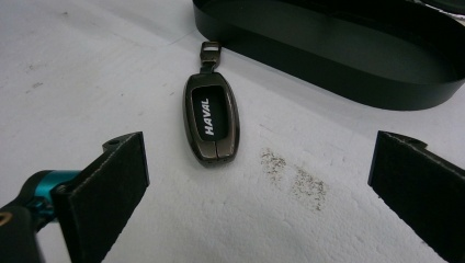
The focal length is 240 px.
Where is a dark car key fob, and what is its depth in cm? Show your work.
Location: (208, 101)
Opposite edges: (183, 107), (234, 99)
Apparent size = sqrt((234 - 183)^2 + (107 - 99)^2) = 52 px
Physical size: about 3.9 cm
Distance = focal length * physical size / apparent size = 240 * 3.9 / 52 = 18.0 cm
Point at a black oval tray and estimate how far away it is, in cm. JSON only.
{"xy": [376, 50], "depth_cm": 25.3}
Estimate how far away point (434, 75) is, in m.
0.228
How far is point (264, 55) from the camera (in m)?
0.230
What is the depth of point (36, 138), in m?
0.180
